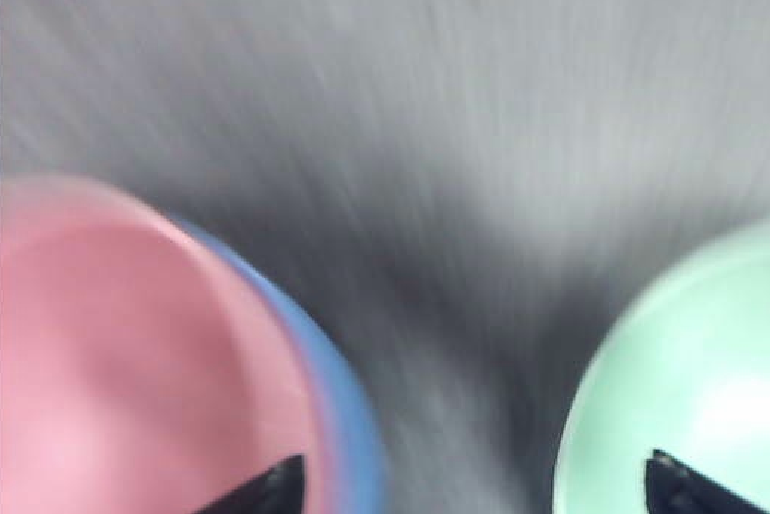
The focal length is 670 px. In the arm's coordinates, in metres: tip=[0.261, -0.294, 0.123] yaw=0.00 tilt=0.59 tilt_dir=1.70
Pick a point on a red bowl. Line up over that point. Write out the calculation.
Red bowl: pixel (126, 411)
Going straight down, the gripper lands at: (506, 483)
Error right in the image ≈ -0.131 m
Error up in the image ≈ 0.026 m
Image right, in the arm's axes = (cos(yaw), sin(yaw)) = (cos(0.00), sin(0.00)) = (1.000, 0.000)
Image up, in the arm's axes = (-sin(yaw), cos(yaw)) = (0.000, 1.000)
Move = error right * image right + error up * image up = -0.131 * (1.000, 0.000) + 0.026 * (0.000, 1.000) = (-0.131, 0.026) m
New position = tip + move = (0.261, -0.294) + (-0.131, 0.026) = (0.130, -0.268) m
Length of the move = sqrt((-0.131)^2 + 0.026^2) = 0.134 m
Already lined up (within 0.02 m)? 0.134 >= 0.02, so no
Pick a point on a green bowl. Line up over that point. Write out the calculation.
Green bowl: pixel (761, 411)
Going straight down, the gripper lands at: (506, 483)
Error right in the image ≈ 0.091 m
Error up in the image ≈ 0.025 m
Image right, in the arm's axes = (cos(yaw), sin(yaw)) = (cos(0.00), sin(0.00)) = (1.000, 0.000)
Image up, in the arm's axes = (-sin(yaw), cos(yaw)) = (0.000, 1.000)
Move = error right * image right + error up * image up = 0.091 * (1.000, 0.000) + 0.025 * (0.000, 1.000) = (0.091, 0.025) m
New position = tip + move = (0.261, -0.294) + (0.091, 0.025) = (0.352, -0.269) m
Length of the move = sqrt(0.091^2 + 0.025^2) = 0.094 m
Already lined up (within 0.02 m)? 0.094 >= 0.02, so no
